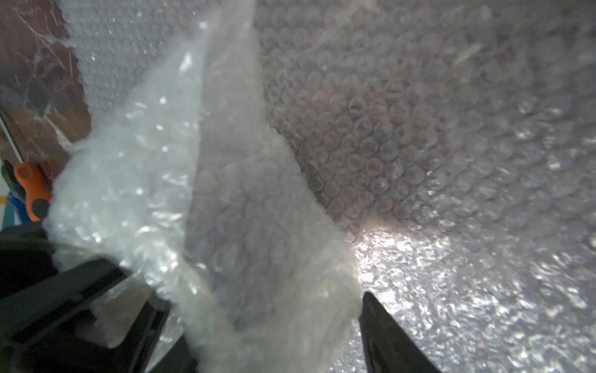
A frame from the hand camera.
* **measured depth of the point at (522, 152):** 0.094 m
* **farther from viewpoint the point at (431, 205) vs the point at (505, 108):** The point at (431, 205)
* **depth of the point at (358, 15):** 0.105 m
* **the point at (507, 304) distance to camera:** 0.113 m
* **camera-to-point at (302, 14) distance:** 0.115 m
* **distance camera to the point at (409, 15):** 0.097 m
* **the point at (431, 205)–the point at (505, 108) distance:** 0.051 m
